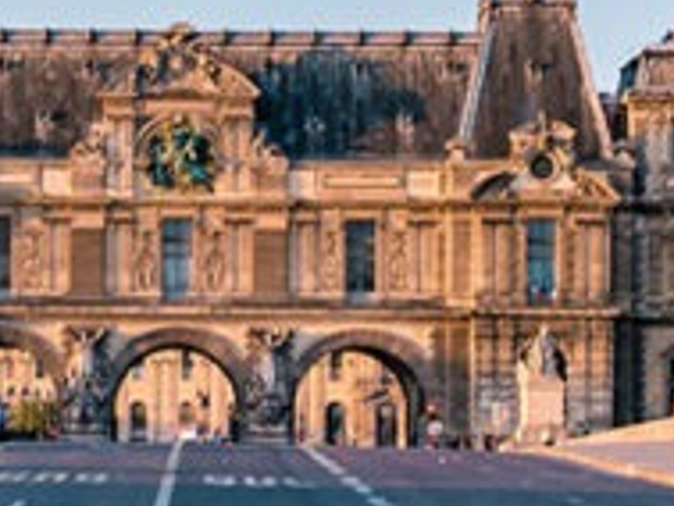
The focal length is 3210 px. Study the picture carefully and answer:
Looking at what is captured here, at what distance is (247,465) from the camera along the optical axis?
194 feet

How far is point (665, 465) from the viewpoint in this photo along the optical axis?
5722 cm

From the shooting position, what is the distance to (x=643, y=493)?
47.7 metres

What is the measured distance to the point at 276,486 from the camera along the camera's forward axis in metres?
47.0

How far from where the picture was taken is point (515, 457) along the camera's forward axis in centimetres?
7098
